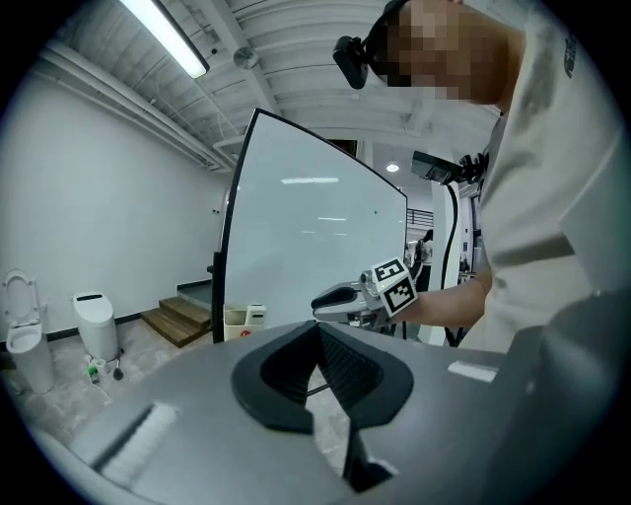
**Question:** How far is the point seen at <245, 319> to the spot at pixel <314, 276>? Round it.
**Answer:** 31 cm

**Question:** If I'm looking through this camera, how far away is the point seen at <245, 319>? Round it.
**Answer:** 40 cm

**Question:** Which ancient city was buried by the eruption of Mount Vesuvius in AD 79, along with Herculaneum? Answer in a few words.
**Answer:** The Roman city of Pompeii

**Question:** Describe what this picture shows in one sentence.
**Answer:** A person in a light-coloured top with a blurred face stands beside a large whiteboard in a white-walled room, with two white toilets and a few wooden steps in the background and dark gripper jaws in the foreground.

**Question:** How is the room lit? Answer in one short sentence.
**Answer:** It is lit by artificial ceiling lights, including a bright long one at the upper left.

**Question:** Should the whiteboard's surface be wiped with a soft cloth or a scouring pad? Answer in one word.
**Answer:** Cloth

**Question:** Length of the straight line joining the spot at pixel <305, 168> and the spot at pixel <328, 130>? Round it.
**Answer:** 147 cm

